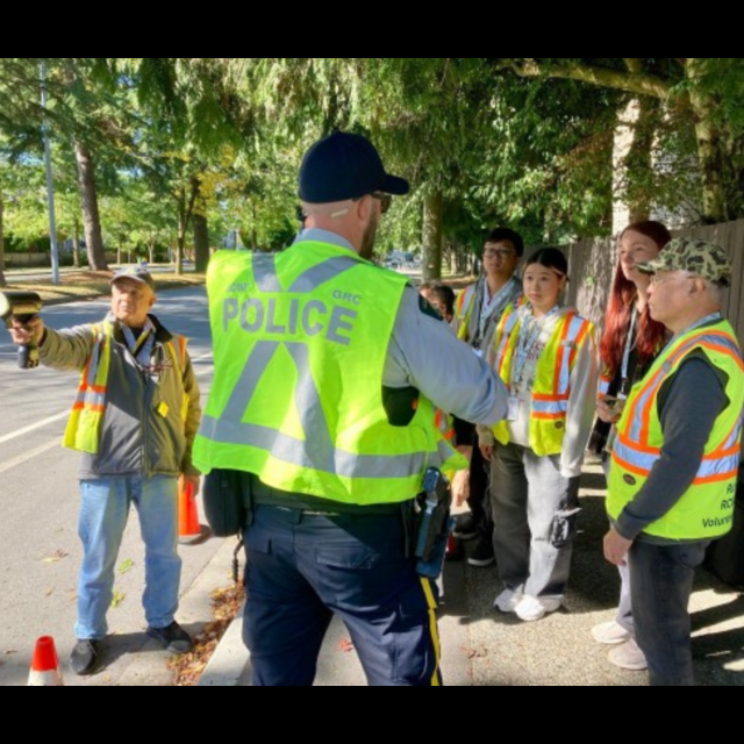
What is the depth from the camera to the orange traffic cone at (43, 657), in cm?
270.5
